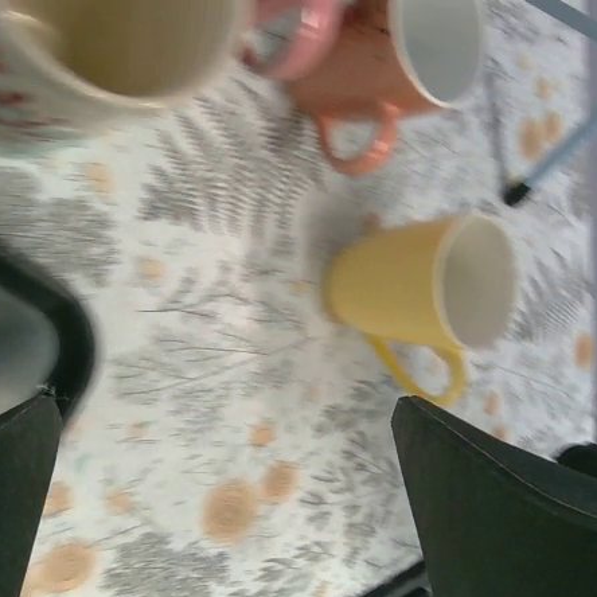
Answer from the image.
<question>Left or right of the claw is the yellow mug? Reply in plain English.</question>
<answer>The side of the gripper that the yellow mug is on is the right.</answer>
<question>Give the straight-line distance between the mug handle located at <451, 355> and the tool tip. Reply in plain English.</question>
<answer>The separation between the fingertips and the mug handle located at <451, 355> measures 238 mm.</answer>
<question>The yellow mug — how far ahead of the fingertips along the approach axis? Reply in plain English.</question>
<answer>Projected onto the approach axis, the distance from the fingertips to the yellow mug comes to 148 mm.</answer>
